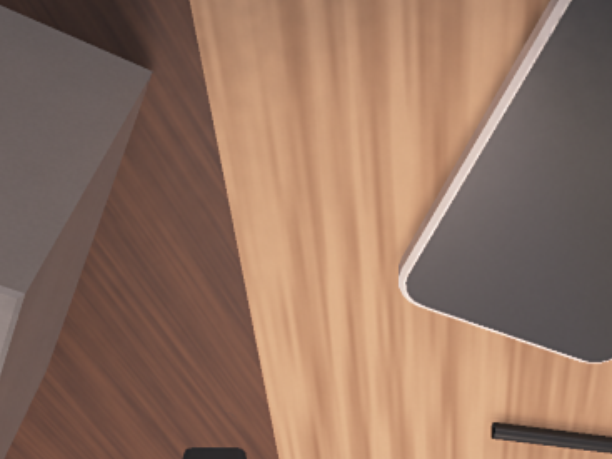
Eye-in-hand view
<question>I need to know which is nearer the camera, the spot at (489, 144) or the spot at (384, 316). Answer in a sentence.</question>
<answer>Comparing the spot at (489, 144) and the spot at (384, 316), the smaller distance from the camera belongs to the spot at (489, 144).</answer>
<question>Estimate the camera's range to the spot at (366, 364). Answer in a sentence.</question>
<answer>Along the camera's viewing axis, the spot at (366, 364) is 9.8 inches out.</answer>
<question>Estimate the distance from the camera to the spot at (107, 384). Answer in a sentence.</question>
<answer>The spot at (107, 384) sits 10.4 inches from the camera.</answer>
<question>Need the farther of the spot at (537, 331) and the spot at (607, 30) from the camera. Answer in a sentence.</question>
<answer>Between the spot at (537, 331) and the spot at (607, 30), the greater distance from the camera belongs to the spot at (537, 331).</answer>
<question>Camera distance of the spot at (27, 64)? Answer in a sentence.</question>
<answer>The distance between the lens and the spot at (27, 64) is 6.9 inches.</answer>
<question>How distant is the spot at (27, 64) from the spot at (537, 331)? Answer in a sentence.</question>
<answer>The spot at (27, 64) lies at a distance from the spot at (537, 331) of about 6.0 inches.</answer>
